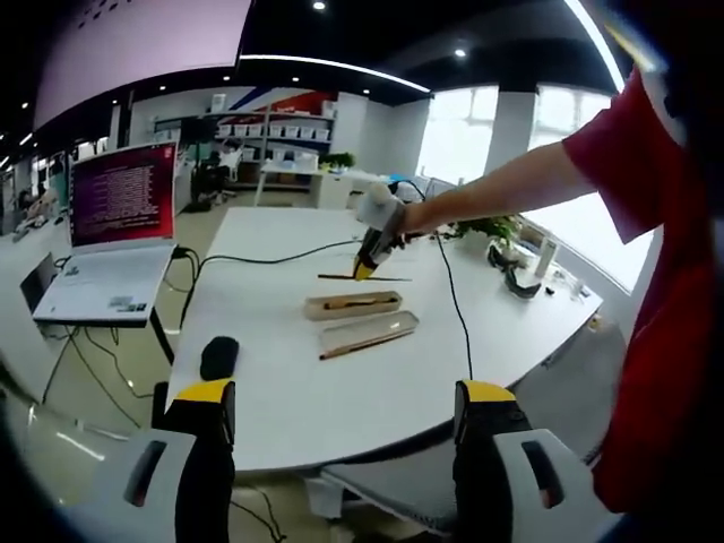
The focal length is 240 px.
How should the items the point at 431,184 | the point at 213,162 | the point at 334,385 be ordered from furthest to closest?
1. the point at 213,162
2. the point at 431,184
3. the point at 334,385

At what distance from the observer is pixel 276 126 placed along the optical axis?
185.02 inches

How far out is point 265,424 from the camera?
28.0cm

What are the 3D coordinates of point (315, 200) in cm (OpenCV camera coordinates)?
(-57.7, -111.0, 346.0)

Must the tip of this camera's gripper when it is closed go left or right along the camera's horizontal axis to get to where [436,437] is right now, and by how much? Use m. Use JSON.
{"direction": "right", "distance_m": 0.136}

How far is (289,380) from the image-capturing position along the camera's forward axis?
36.0cm

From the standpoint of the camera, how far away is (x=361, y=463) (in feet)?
0.845

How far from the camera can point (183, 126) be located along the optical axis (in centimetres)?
266.6

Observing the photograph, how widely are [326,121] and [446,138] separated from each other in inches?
117.93

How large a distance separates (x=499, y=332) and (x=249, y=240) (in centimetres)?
86.6

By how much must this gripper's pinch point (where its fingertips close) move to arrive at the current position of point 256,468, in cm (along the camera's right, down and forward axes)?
(-12.4, 20.3, 9.1)

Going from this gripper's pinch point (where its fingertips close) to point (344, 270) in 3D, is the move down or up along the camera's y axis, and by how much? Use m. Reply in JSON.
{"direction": "up", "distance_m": 0.061}

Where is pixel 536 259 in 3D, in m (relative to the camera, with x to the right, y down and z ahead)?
(1.145, -0.093, 1.171)

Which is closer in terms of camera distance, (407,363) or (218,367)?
(218,367)

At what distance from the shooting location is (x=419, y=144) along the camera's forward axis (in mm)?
4420

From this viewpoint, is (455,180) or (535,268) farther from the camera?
(455,180)

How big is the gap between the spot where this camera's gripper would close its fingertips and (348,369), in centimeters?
30.5

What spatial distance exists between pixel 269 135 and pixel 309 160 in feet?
7.921

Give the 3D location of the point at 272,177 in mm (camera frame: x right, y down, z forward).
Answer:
(-1842, -2209, 4896)

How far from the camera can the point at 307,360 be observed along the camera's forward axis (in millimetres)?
406

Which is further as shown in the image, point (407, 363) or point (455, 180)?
point (455, 180)

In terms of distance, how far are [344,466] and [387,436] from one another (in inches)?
3.28

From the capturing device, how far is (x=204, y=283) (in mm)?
533

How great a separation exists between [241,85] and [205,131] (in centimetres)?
252.0

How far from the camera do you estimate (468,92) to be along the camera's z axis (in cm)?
288.3

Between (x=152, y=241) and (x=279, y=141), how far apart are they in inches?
219.29

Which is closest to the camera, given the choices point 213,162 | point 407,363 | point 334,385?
point 334,385
